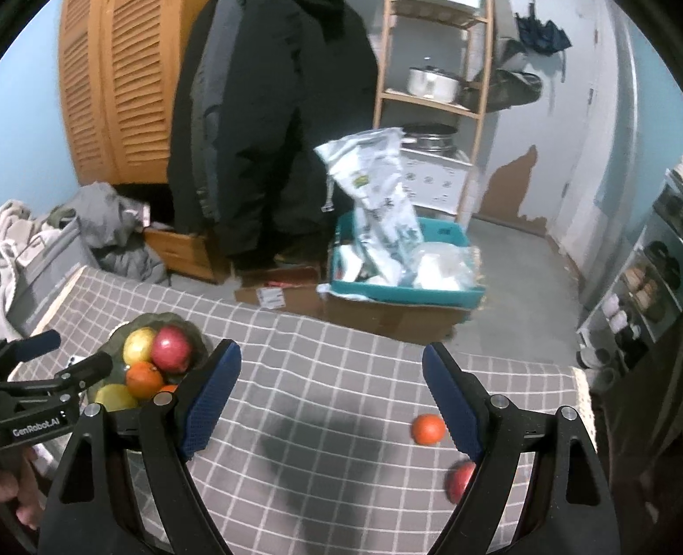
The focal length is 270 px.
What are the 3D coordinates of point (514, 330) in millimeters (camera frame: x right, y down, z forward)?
(700, 213, 920)

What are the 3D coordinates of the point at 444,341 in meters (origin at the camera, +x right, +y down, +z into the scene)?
(0.357, 0.223, 0.876)

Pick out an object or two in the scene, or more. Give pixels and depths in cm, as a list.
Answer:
- small round orange tangerine [428, 429]: 29.6 cm
- round red apple [460, 479]: 26.0 cm

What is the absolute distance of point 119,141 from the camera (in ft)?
1.954

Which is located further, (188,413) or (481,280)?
(481,280)

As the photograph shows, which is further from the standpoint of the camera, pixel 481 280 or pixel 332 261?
pixel 332 261

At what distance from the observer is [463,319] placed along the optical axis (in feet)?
2.012

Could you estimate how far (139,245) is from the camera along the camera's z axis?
2.732 feet

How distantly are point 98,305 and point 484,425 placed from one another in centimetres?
66.5

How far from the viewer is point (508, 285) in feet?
3.661

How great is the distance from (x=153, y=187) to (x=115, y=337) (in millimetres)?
813

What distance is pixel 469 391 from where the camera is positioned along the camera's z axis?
7.7 cm

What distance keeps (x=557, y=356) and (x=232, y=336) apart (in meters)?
1.173

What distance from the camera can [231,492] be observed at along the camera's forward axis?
22.7 cm

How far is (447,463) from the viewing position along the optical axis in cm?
29.3

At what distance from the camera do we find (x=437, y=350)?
0.336ft

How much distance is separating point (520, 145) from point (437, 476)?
1646 millimetres

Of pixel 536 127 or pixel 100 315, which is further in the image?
pixel 536 127
